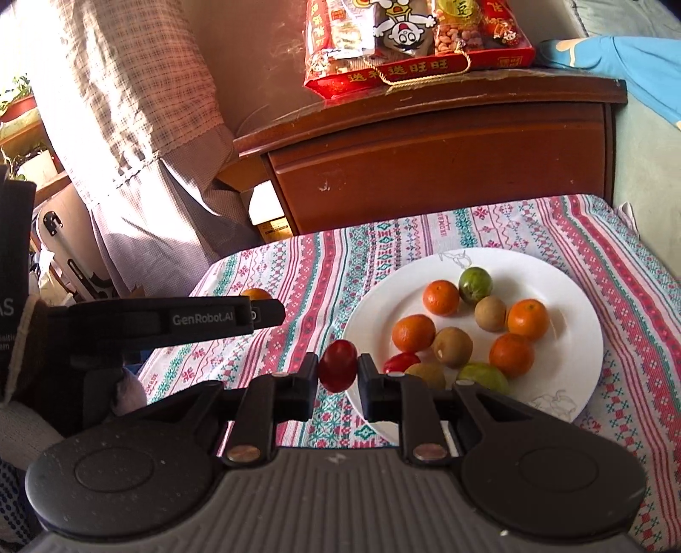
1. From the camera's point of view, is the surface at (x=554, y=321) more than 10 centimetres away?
yes
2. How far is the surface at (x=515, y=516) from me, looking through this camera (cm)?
I'd say 3.5 centimetres.
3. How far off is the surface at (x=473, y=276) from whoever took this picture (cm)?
Somewhere near 23.6 centimetres.
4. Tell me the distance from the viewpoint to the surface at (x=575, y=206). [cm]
Maybe 29.2 centimetres.
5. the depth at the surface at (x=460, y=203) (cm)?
35.7 centimetres.
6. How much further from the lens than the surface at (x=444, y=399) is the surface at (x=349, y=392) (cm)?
12.5 centimetres, approximately.
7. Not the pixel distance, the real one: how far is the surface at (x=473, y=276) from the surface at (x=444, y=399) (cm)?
Somewhere around 17.5 centimetres.
